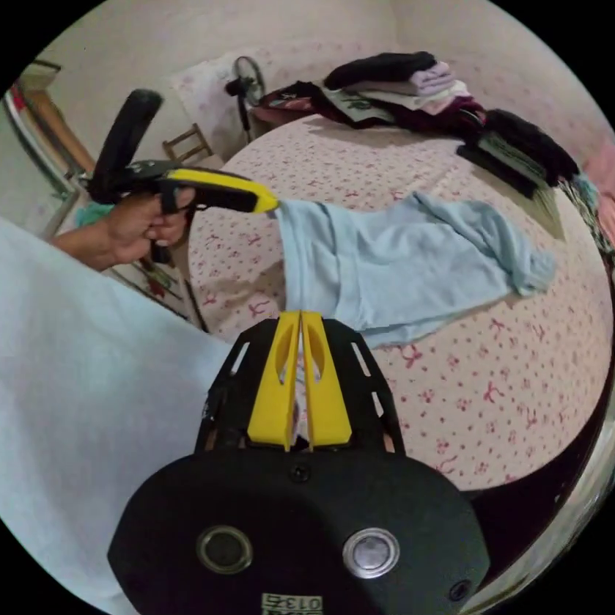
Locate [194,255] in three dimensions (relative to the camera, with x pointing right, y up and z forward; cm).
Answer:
(-23.8, 11.3, 38.9)

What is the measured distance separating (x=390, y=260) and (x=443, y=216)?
0.139 meters

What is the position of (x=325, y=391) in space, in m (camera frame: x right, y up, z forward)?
(0.007, -0.031, 0.072)

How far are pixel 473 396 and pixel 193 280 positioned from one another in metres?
0.488

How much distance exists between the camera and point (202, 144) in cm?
130.2

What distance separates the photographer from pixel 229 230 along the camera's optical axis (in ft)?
1.313

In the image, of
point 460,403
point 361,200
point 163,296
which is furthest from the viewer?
point 163,296

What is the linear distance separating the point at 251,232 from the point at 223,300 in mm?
149

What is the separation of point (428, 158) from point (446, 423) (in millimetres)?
614

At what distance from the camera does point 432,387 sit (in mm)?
214

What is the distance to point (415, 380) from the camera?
22.2 cm

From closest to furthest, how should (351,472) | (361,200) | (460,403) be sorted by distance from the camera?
1. (351,472)
2. (460,403)
3. (361,200)

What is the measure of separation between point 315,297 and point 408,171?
40.7 cm

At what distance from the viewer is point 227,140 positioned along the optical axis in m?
1.427

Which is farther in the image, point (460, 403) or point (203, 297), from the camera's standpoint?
point (203, 297)

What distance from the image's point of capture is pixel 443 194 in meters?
0.351

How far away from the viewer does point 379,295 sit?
27.6 cm

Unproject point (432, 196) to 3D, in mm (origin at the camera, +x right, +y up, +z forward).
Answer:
(261, 232, 351)

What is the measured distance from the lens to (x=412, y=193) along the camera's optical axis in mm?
337

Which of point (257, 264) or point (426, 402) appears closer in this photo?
point (426, 402)

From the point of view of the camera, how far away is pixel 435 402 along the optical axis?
0.205 m

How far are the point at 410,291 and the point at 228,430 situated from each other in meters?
0.282

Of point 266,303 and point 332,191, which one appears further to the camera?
point 332,191
